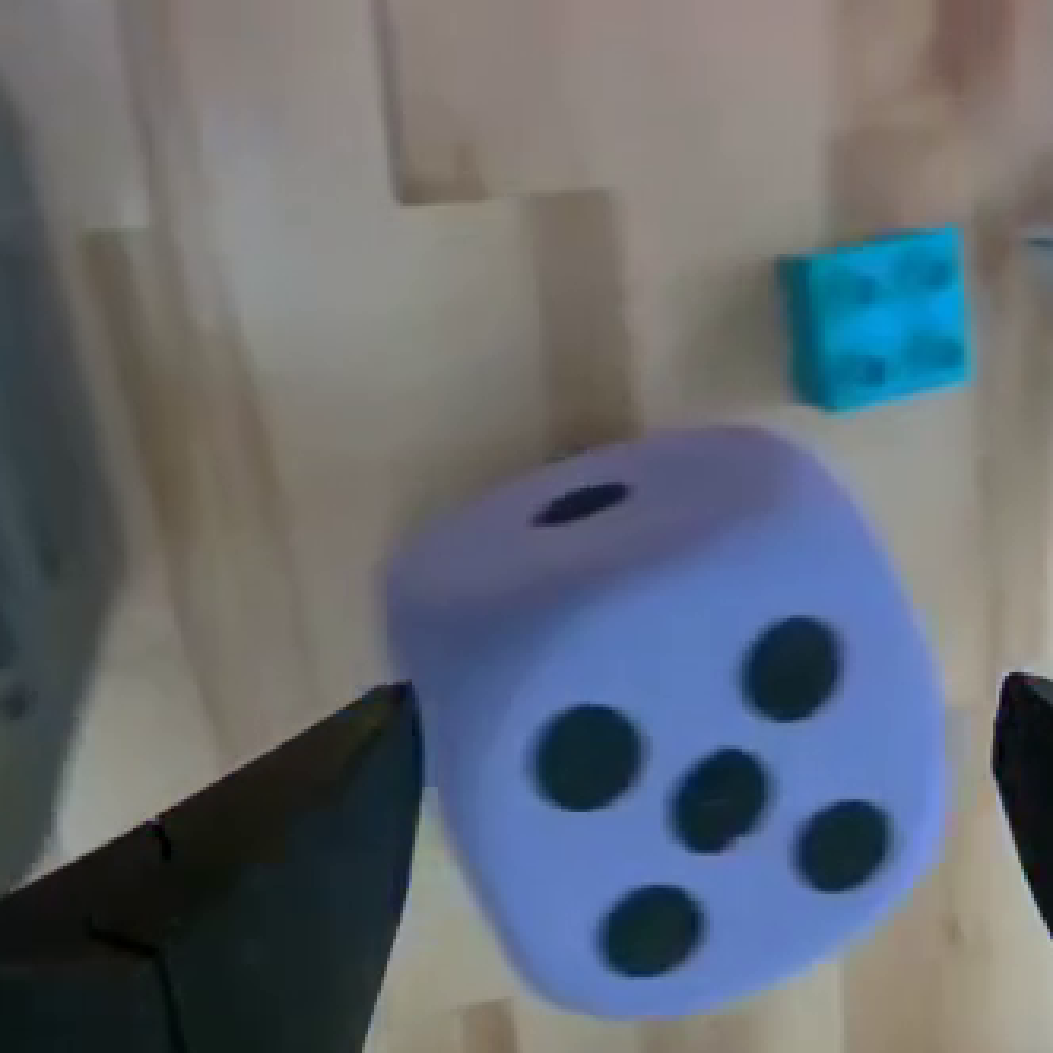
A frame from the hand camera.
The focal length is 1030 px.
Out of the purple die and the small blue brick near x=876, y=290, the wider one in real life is the purple die.
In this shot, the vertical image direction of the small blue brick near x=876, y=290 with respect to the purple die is up.
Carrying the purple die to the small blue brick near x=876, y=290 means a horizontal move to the right in the frame.
